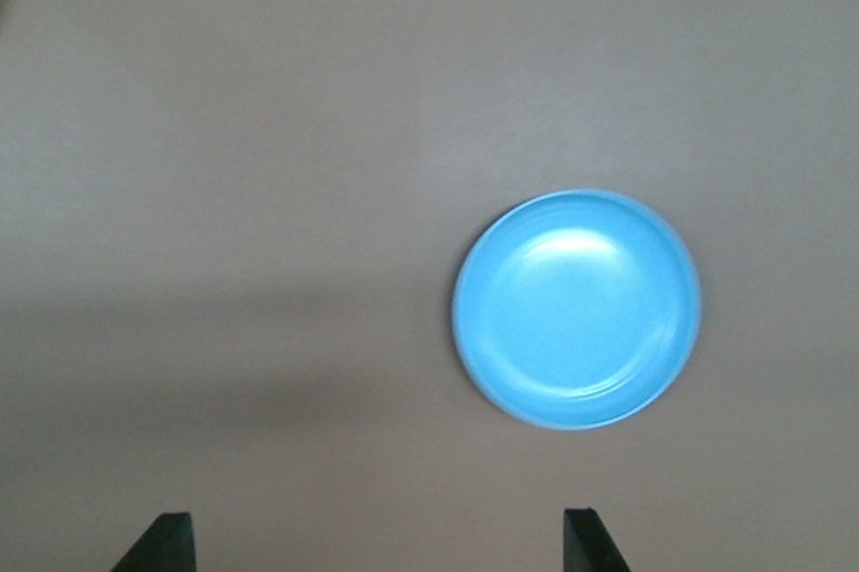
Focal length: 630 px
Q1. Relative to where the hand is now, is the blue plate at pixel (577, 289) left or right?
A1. Looks like right.

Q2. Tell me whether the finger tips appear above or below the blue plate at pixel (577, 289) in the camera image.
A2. The finger tips appear below the blue plate at pixel (577, 289) in the camera image.

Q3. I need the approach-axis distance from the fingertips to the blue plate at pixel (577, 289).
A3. That'd be 36.4 cm.

